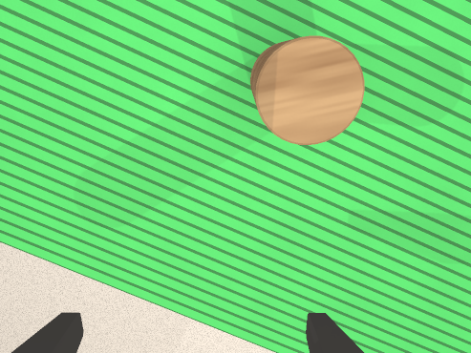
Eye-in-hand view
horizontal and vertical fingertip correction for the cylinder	Right: 4.0 cm, up: 6.6 cm.
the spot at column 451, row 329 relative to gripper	Right: 16.4 cm, down: 10.1 cm, forward: 10.4 cm.
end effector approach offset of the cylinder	4.6 cm.
